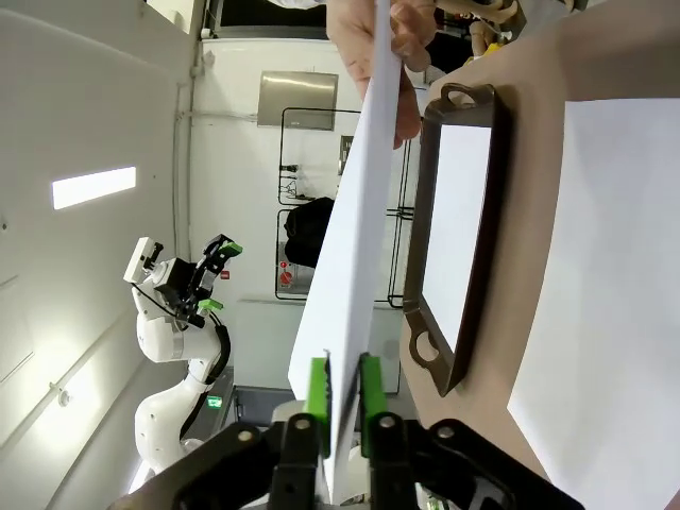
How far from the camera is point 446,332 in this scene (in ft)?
1.757

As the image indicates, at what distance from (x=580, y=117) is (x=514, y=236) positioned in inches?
5.79

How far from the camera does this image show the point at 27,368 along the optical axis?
161.4 cm

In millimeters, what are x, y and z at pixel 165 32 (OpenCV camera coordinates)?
(-1684, -2223, 2876)

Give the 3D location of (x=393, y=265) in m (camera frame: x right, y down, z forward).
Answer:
(0.580, -0.017, 4.337)

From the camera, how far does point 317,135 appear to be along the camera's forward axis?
3.881 m

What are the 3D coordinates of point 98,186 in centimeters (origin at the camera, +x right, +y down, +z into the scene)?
(-180.7, -59.2, 238.7)

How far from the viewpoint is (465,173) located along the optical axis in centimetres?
49.0

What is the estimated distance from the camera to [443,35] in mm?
2234

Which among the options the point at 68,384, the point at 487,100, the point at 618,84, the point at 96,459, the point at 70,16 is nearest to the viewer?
the point at 618,84

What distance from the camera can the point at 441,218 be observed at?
585 mm

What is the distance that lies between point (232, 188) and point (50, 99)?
253.0cm

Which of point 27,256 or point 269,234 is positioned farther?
point 269,234

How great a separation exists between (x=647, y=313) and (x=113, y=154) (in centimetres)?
320.4

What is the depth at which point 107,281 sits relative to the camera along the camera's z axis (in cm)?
264.6

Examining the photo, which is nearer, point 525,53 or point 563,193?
point 563,193

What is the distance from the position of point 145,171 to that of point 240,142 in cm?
118.5

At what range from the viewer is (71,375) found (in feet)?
6.803

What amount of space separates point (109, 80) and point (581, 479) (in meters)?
3.184

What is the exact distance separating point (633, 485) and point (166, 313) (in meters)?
0.692

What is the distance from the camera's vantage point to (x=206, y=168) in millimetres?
4040

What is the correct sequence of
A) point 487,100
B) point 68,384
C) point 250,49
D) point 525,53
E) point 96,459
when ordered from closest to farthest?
point 525,53 < point 487,100 < point 68,384 < point 96,459 < point 250,49
